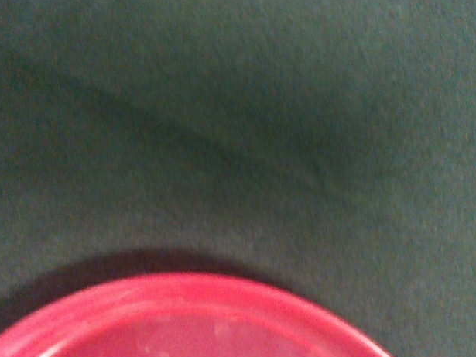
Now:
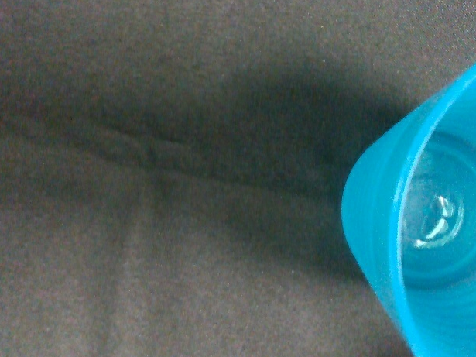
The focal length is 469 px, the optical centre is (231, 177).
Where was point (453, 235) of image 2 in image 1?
out of view
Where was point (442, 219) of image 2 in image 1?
out of view
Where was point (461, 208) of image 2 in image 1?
out of view
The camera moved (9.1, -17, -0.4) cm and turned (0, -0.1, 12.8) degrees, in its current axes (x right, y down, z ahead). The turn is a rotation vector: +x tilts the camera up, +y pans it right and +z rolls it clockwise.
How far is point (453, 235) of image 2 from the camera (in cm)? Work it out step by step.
Same point in image 1: out of view, so can't triangulate
Estimated depth: about 16.1 cm
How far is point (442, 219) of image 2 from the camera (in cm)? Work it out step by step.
Same point in image 1: out of view, so can't triangulate
Estimated depth: about 16.1 cm
